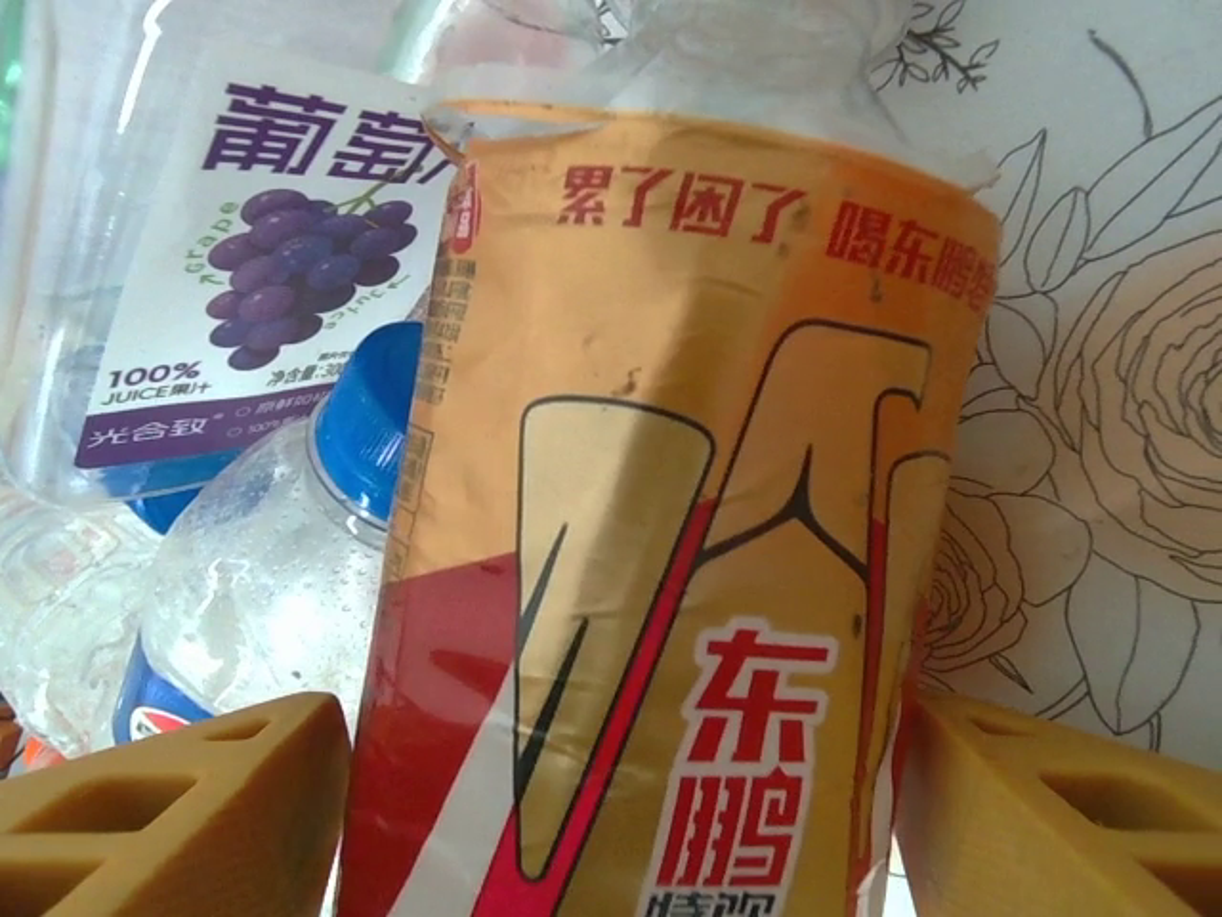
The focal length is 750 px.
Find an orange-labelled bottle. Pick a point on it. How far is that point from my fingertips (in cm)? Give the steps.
Where the fingertips would meet: pixel (617, 731), depth ≈ 9.4 cm
Orange-labelled bottle: pixel (669, 478), depth ≈ 6.0 cm
Forward = object depth - fingertip depth = 6.0 - 9.4 = -3.4 cm
Right of the fingertips ≈ 0.4 cm
Down from the fingertips ≈ -3.2 cm
Straight-line distance = sqrt(forward^2 + right^2 + down^2) = sqrt((-3.4)^2 + 0.4^2 + (-3.2)^2) = 4.7 cm
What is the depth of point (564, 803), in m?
0.062
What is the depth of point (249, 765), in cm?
7.3
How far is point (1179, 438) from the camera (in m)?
0.080
